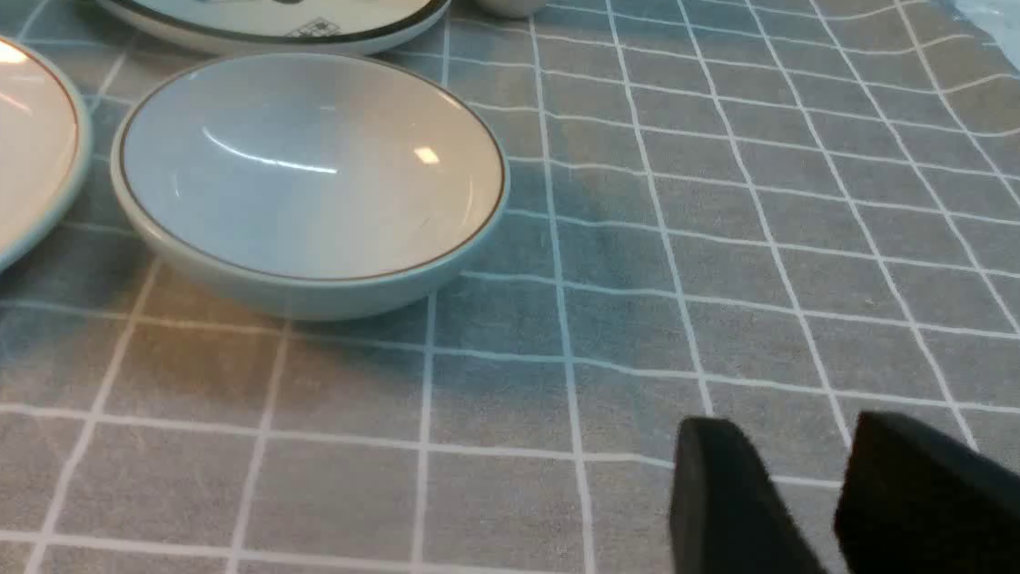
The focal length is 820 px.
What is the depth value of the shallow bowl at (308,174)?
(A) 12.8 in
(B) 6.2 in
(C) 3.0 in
A
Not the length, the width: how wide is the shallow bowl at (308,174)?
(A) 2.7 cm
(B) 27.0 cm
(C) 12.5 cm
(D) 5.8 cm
C
